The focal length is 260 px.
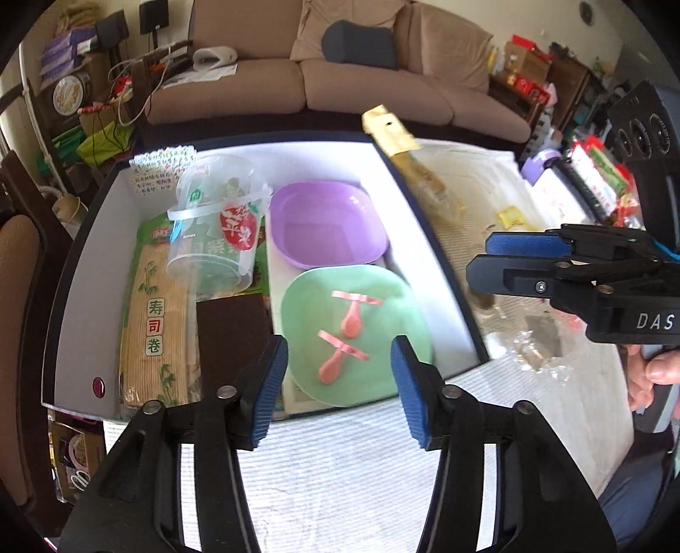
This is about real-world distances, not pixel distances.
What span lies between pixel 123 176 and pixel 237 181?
0.169 metres

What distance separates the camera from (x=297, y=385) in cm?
18.6

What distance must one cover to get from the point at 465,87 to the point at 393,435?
5.621 ft

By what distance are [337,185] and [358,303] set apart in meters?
0.157

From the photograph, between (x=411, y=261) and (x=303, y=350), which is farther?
(x=411, y=261)

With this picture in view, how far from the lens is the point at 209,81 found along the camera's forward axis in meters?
0.665

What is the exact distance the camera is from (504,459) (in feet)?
0.173

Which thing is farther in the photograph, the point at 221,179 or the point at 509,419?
the point at 221,179

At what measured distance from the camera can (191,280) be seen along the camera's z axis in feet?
0.752

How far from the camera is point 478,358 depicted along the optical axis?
15.4cm

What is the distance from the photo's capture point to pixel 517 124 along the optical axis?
1.003 meters

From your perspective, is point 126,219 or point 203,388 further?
point 126,219

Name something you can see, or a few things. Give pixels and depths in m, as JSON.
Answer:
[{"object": "bamboo mat pack", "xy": [156, 327], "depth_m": 0.224}]

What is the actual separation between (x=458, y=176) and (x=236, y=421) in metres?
0.548

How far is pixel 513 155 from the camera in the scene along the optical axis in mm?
521

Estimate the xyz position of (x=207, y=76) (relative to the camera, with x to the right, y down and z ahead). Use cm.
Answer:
(-49.7, -75.2, 69.5)

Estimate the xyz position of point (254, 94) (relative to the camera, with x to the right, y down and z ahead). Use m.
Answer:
(-0.284, -0.615, 0.713)

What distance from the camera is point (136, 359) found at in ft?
0.658
